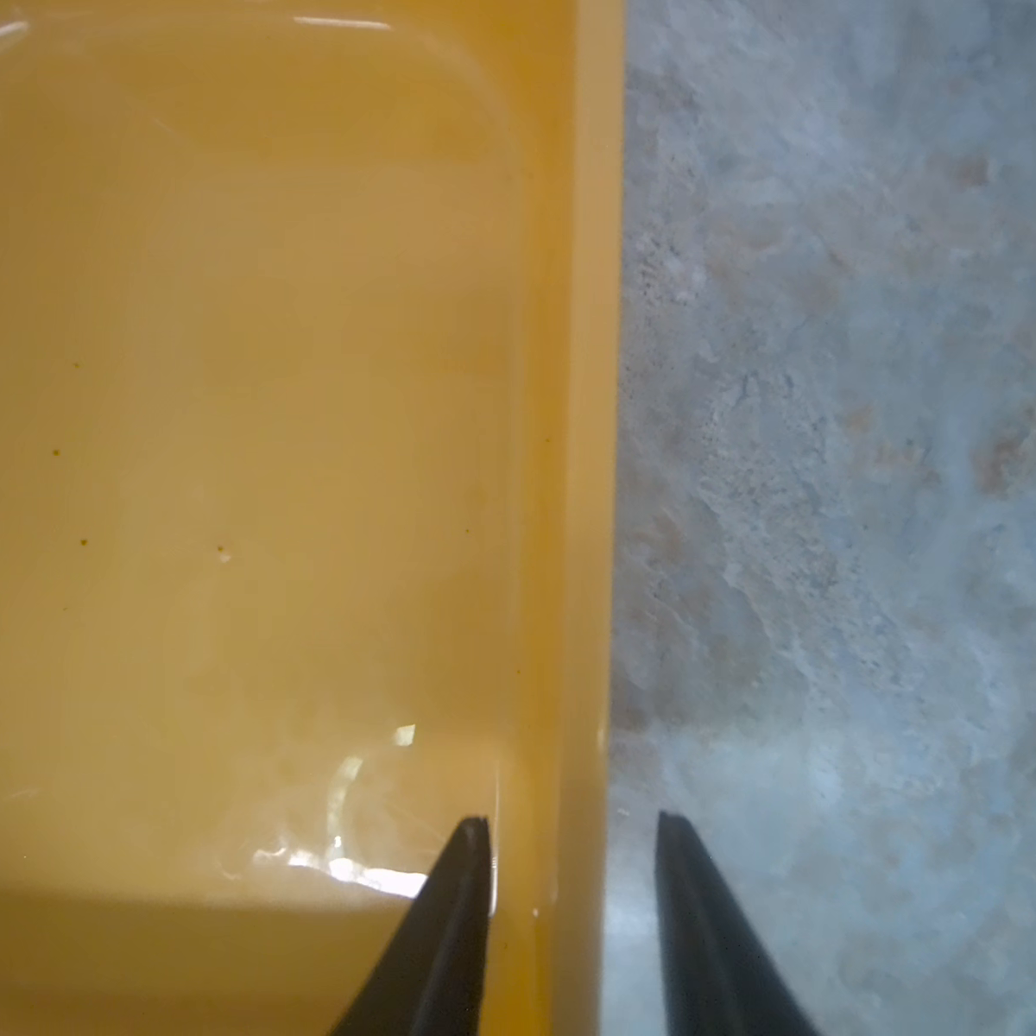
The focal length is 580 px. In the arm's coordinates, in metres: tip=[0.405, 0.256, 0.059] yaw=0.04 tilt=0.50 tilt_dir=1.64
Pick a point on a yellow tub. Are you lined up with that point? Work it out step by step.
Yellow tub: pixel (205, 256)
Going straight down, the gripper lands at: (568, 849)
Error right in the image ~ -0.080 m
Error up in the image ~ 0.105 m
Image right, in the arm's axes = (cos(yaw), sin(yaw)) = (cos(0.04), sin(0.04)) = (0.999, 0.040)
Image up, in the arm's axes = (-sin(yaw), cos(yaw)) = (-0.040, 0.999)
Move = error right * image right + error up * image up = -0.080 * (0.999, 0.040) + 0.105 * (-0.040, 0.999) = (-0.084, 0.102) m
Goal = tip + move = (0.405, 0.256) + (-0.084, 0.102) = (0.321, 0.358) m
Length of the move = sqrt((-0.084)**2 + 0.102**2) = 0.132 m
Lined up (within 0.02 m)? 0.132 >= 0.02, so no
